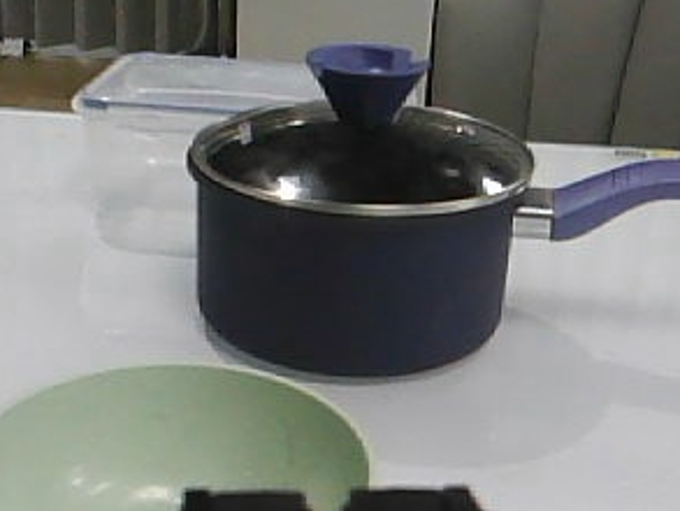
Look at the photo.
Prompt: Is the camera closer to point (56, 437) than to point (541, 451)?
(A) No
(B) Yes
Response: (B) Yes

Prompt: Work out whether point (460, 233) or point (191, 296) is the more distant one.
(A) point (191, 296)
(B) point (460, 233)
Response: (A) point (191, 296)

Prompt: Figure out whether point (168, 59) or point (490, 177) is nearer the camera.
(A) point (168, 59)
(B) point (490, 177)
Response: (B) point (490, 177)

Prompt: How far back from the lens is point (504, 444)?
(A) 14 cm
(B) 50 cm
(C) 7 cm
(D) 26 cm
Response: (B) 50 cm

Prompt: Please estimate how far point (56, 437) lies from point (191, 296).
(A) 21 cm
(B) 13 cm
Response: (A) 21 cm

